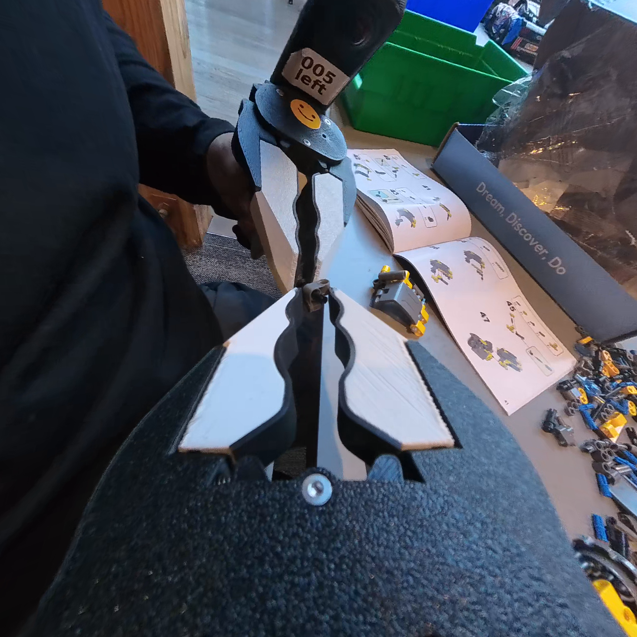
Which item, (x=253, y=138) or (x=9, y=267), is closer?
(x=9, y=267)

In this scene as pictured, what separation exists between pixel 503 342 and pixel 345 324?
9.19 inches

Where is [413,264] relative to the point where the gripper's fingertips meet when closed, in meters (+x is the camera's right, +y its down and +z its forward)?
(0.096, -0.041, 0.117)

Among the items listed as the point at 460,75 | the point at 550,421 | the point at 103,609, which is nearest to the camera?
the point at 103,609

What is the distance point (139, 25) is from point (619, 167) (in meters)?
0.873

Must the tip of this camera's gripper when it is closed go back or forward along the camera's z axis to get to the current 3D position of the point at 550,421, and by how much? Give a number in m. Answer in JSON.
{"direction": "forward", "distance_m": 0.072}

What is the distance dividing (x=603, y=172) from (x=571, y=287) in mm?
146

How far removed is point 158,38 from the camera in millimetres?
569

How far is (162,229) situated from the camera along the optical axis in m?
0.219

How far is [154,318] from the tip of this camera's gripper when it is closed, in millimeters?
97

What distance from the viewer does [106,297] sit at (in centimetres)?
13.8

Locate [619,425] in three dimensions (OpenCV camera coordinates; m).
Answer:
(0.270, 0.096, 0.240)

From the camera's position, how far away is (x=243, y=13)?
101.80 inches

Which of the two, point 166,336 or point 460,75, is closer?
point 166,336

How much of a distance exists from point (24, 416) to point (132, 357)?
0.045 meters

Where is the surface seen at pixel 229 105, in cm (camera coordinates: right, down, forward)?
(-56.1, -134.0, 167.8)

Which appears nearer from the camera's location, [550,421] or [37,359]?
[37,359]

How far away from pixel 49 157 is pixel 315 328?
17.4 cm

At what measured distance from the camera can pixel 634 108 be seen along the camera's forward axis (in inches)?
11.03

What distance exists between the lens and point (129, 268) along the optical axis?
16.0 cm

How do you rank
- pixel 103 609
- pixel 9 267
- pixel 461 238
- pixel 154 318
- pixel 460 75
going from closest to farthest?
1. pixel 103 609
2. pixel 9 267
3. pixel 154 318
4. pixel 461 238
5. pixel 460 75

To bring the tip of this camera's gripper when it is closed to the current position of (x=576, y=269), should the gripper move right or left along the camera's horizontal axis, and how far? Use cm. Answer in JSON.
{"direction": "right", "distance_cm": 28.0}

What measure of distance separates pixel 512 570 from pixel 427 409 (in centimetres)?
3.4

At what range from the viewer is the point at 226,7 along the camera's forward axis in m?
2.556

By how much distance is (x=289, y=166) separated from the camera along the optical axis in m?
0.173

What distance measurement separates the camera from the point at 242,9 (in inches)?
103.68

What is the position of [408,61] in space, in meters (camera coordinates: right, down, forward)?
(0.114, -0.324, 0.337)
